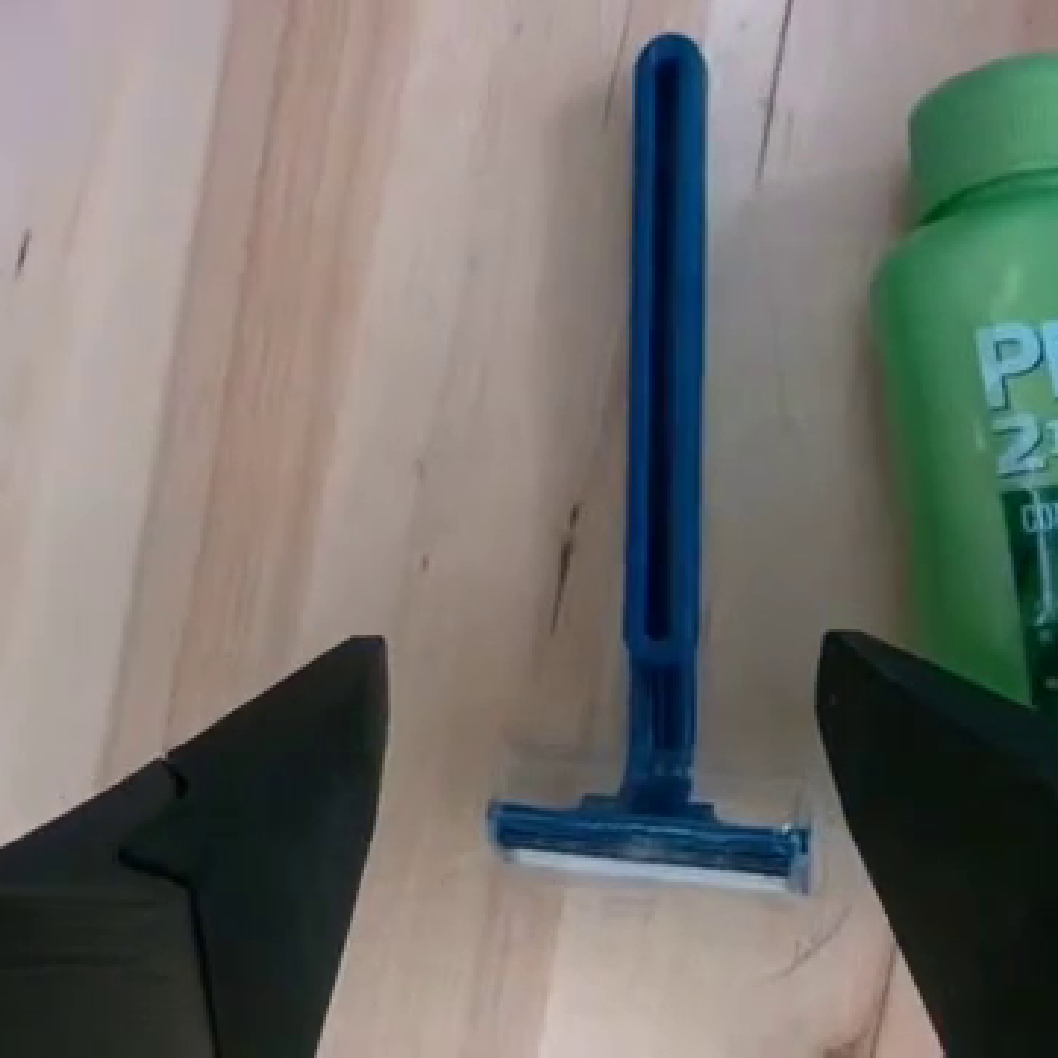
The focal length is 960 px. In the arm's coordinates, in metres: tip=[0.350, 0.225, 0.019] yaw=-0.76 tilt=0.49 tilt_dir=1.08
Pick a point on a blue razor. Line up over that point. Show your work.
Blue razor: pixel (662, 468)
Going straight down, the gripper lands at: (631, 680)
Gap right in the image ≈ 0.004 m
Gap up in the image ≈ 0.027 m
Image right, in the arm's axes = (cos(yaw), sin(yaw)) = (cos(-0.76), sin(-0.76)) = (0.725, -0.689)
Image up, in the arm's axes = (-sin(yaw), cos(yaw)) = (0.689, 0.725)
Move = gap right × image right + gap up × image up = 0.004 × (0.725, -0.689) + 0.027 × (0.689, 0.725) = (0.022, 0.017) m
Goal = tip + move = (0.350, 0.225) + (0.022, 0.017) = (0.372, 0.242) m
Distance to move = √(0.022² + 0.017²) = 0.028 m
Lined up before the move (within 0.02 m)? 0.028 ≥ 0.02, so no
